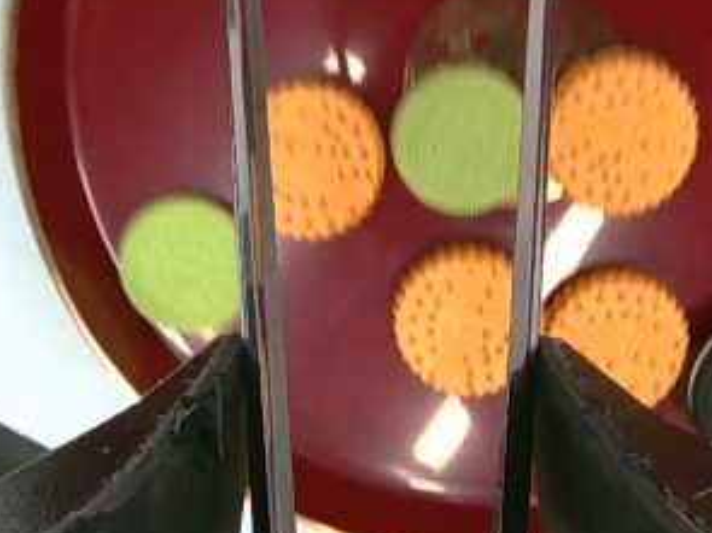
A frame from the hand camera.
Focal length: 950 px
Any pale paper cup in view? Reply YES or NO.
NO
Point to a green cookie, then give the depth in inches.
(459, 136), 11in
